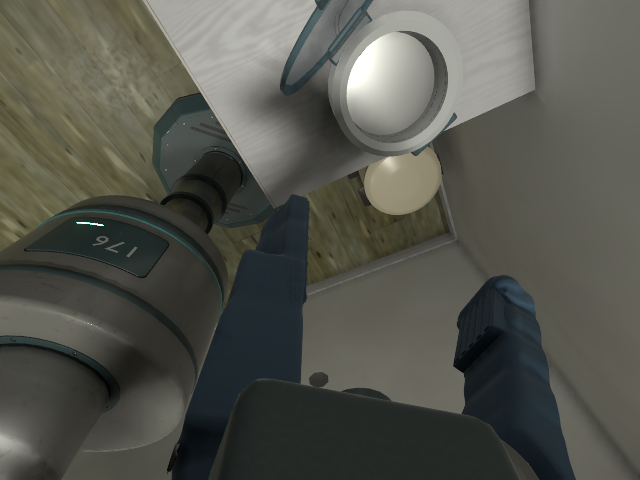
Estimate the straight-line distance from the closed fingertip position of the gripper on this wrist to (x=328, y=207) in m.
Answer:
1.263

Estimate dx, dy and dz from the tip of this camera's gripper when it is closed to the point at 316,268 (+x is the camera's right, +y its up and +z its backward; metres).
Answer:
(-0.010, -0.160, -1.449)

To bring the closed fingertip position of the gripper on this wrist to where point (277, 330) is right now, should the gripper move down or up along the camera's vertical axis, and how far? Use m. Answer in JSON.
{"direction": "down", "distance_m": 0.028}

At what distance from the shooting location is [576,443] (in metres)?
0.717

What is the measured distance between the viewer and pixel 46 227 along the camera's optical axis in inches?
16.91

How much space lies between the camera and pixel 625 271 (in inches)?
16.81

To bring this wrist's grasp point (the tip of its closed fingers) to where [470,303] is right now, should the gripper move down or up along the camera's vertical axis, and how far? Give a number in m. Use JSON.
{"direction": "down", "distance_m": 0.039}

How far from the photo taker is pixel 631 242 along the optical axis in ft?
1.295

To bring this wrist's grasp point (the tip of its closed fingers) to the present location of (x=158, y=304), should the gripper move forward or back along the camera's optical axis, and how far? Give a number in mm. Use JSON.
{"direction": "forward", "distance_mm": 246}

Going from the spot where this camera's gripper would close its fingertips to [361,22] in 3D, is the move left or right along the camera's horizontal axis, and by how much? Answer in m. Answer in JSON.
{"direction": "right", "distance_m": 0.055}

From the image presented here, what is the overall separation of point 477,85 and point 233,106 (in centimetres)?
37.7

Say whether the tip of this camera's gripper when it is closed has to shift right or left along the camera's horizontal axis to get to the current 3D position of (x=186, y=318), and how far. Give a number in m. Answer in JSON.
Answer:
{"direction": "left", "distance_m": 0.186}

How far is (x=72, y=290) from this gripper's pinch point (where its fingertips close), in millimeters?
335

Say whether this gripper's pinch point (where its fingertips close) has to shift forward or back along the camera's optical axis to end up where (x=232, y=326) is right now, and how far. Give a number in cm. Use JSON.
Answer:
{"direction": "back", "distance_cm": 8.4}

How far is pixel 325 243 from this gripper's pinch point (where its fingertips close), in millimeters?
1364

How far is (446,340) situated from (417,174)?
0.602 metres

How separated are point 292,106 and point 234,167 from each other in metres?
0.627

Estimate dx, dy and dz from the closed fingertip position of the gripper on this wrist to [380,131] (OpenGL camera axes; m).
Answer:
(0.099, 0.155, -0.290)

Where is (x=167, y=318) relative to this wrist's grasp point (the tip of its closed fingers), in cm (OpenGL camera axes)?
(-19.5, -11.2, -24.7)

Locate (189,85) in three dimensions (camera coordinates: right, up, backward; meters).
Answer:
(-0.493, 0.583, -1.120)
